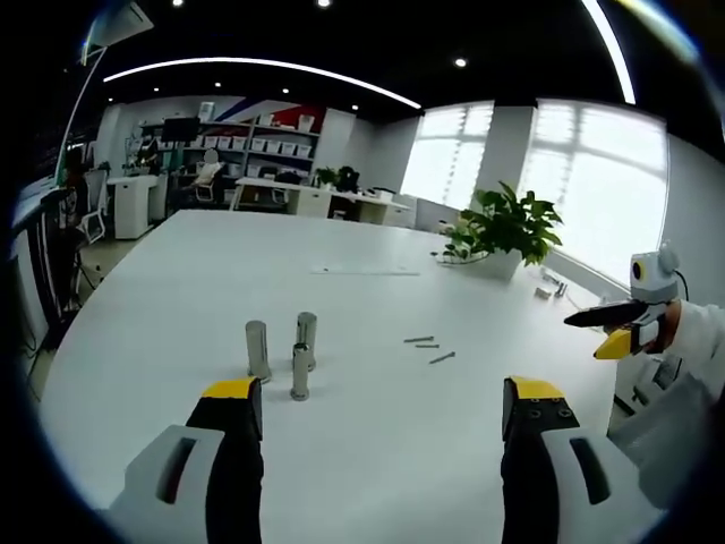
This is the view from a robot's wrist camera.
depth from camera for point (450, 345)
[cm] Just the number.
35.1

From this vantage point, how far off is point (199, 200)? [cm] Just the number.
307.3

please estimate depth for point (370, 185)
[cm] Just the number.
534.2

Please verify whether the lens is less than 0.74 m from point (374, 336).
Yes

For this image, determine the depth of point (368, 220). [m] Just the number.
3.594

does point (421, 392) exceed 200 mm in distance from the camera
Yes

